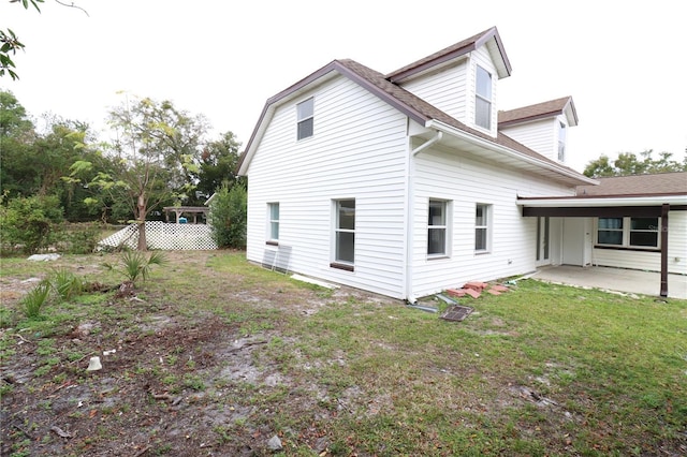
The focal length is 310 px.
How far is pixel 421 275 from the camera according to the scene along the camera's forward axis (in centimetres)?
613

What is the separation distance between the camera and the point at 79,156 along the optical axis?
24875 millimetres

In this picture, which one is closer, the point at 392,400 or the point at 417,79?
the point at 392,400

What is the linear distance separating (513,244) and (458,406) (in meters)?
7.54

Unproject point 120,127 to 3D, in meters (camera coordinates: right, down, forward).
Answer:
(-9.74, -4.43, 13.38)

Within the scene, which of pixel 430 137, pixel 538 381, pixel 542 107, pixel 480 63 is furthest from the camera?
pixel 542 107

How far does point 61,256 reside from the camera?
10828 mm

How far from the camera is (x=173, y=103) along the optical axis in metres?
22.9

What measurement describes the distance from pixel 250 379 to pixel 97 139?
18.6 m

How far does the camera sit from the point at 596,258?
11.8 m

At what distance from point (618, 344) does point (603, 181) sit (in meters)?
14.5

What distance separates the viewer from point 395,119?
20.1 ft

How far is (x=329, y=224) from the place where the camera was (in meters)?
7.63

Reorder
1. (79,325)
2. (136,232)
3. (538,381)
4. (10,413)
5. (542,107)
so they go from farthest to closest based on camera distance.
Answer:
(136,232)
(542,107)
(79,325)
(538,381)
(10,413)

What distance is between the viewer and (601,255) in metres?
11.7

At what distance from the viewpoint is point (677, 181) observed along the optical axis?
39.2 ft

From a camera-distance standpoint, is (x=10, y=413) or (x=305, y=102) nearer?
(x=10, y=413)

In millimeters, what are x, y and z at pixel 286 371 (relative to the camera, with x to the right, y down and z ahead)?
(-598, 1491, 3184)

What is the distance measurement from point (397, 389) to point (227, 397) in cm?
155

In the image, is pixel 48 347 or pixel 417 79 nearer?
pixel 48 347

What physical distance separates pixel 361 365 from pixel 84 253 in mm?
13355

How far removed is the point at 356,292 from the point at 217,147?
28.6m

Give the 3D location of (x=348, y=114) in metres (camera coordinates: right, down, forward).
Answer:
(0.11, -2.69, 7.19)
